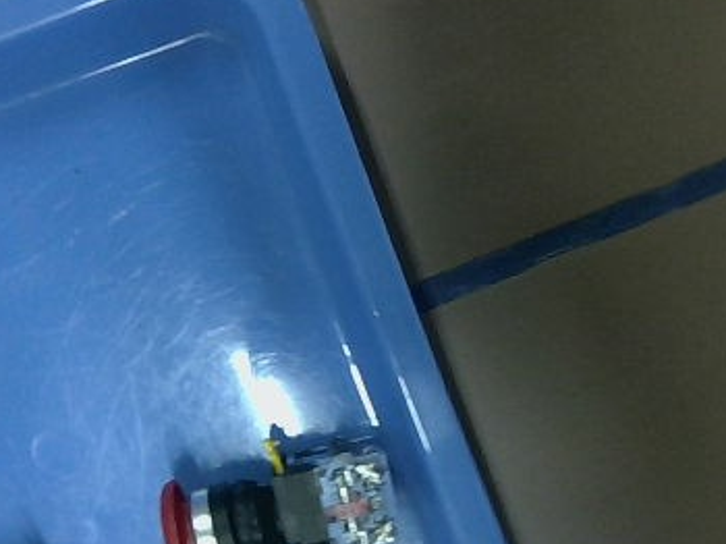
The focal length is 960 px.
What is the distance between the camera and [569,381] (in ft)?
0.994

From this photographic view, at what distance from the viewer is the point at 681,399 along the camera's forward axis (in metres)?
0.304

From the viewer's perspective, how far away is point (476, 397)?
30.2cm

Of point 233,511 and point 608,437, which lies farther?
point 608,437

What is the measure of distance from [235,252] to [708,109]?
151mm

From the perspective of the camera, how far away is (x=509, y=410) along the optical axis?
30.3 centimetres

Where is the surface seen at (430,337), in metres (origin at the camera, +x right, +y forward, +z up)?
(0.021, 0.301, -0.021)

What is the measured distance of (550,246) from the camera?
30.2cm

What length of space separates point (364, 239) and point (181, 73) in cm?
7.6

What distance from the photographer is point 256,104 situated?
0.297 m

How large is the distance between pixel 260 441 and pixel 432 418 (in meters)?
0.056

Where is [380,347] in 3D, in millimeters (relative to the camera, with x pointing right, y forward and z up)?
(5, 294, -23)

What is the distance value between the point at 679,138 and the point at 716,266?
41 millimetres

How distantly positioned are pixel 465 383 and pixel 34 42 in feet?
0.531

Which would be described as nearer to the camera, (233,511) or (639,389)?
(233,511)

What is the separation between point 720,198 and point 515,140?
66mm

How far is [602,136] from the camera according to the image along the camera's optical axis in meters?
0.301

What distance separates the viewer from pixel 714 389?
30.4 centimetres

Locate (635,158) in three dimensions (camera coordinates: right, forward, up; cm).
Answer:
(8.4, 30.2, 3.4)

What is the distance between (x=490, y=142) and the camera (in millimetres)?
301
